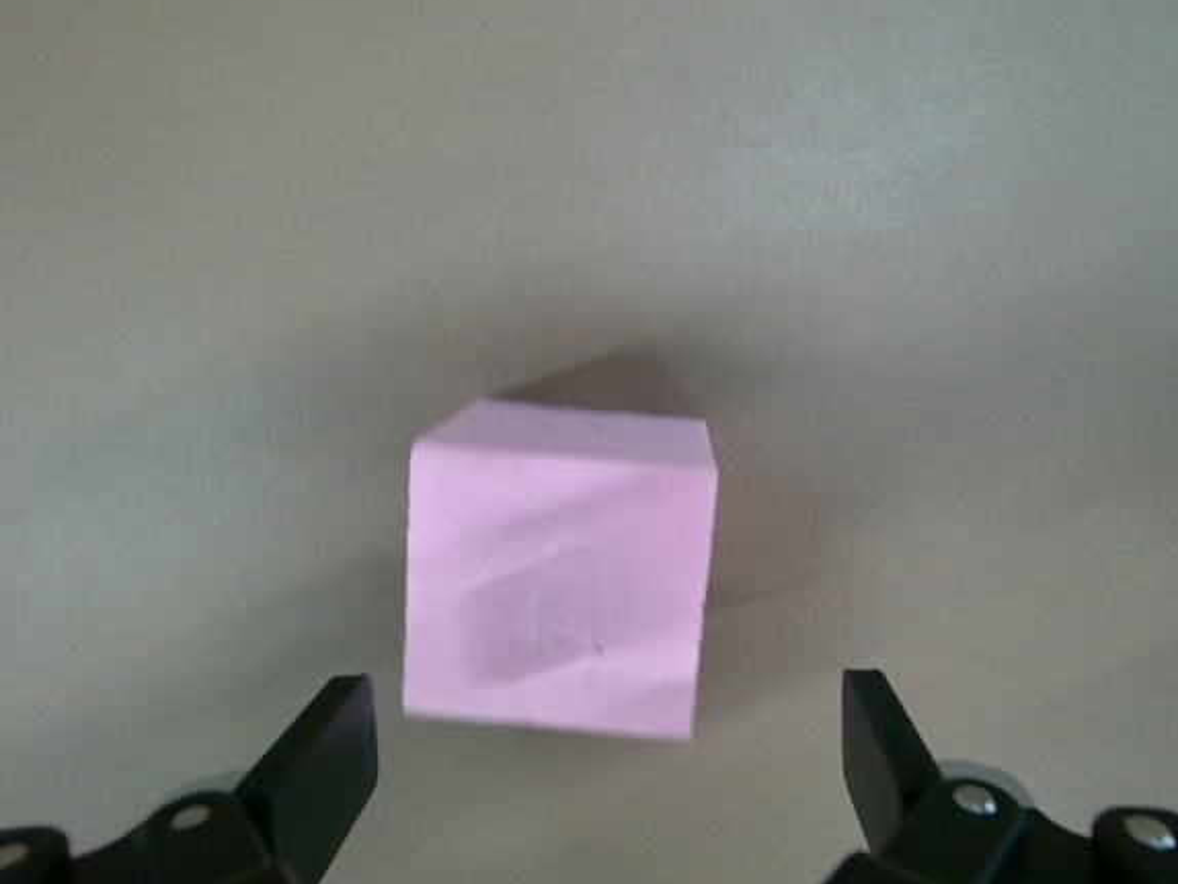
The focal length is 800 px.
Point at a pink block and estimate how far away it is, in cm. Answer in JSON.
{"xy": [559, 542], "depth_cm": 16.5}
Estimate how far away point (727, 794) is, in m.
0.234
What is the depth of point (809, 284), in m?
0.213
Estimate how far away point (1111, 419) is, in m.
0.217
